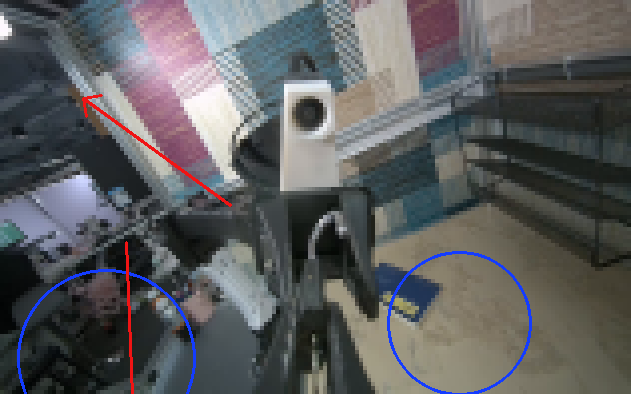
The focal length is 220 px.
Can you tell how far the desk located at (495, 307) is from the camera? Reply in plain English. It's 48.2 cm away.
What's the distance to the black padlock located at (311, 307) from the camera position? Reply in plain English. 8.0 cm or so.
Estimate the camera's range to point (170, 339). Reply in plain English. That's 80.2 cm.
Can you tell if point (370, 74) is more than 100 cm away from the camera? No.
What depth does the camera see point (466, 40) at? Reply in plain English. Maybe 62.7 cm.
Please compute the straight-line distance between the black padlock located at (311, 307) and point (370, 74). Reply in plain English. The distance is about 69.5 cm.
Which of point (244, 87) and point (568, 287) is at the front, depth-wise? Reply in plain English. Point (568, 287) is closer to the camera.
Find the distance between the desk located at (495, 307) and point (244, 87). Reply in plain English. Roughly 80.1 cm in a straight line.
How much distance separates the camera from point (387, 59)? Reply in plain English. I'd say 63.6 cm.
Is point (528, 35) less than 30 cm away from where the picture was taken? No.
